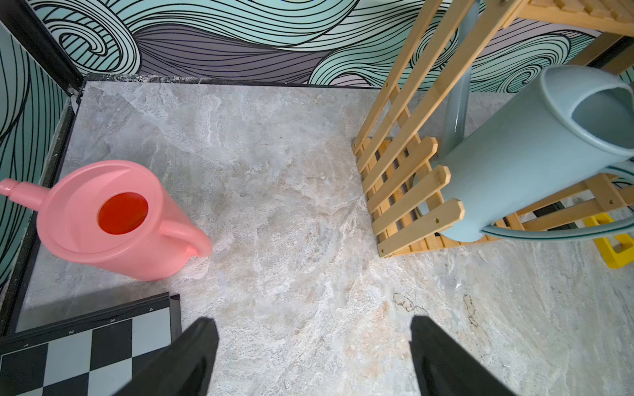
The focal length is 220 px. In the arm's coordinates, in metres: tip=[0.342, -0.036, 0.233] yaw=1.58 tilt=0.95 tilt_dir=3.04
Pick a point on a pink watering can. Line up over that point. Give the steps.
Pink watering can: pixel (112, 218)
Spot straight below the gripper: (285, 323)
Error right in the picture ≈ -0.175 m
Error up in the picture ≈ 0.085 m
Picture right, in the arm's axes = (cos(yaw), sin(yaw)) = (cos(1.58), sin(1.58)) = (-0.009, 1.000)
Picture up, in the arm's axes = (-sin(yaw), cos(yaw)) = (-1.000, -0.009)
Move = error right · picture right + error up · picture up = -0.175 · (-0.009, 1.000) + 0.085 · (-1.000, -0.009) = (-0.083, -0.176) m
Goal = tip + move = (0.342, -0.036) + (-0.083, -0.176) = (0.259, -0.212) m
Length of the move = √((-0.083)² + (-0.176)²) = 0.195 m
Lined up before the move (within 0.02 m)? 0.195 ≥ 0.02, so no
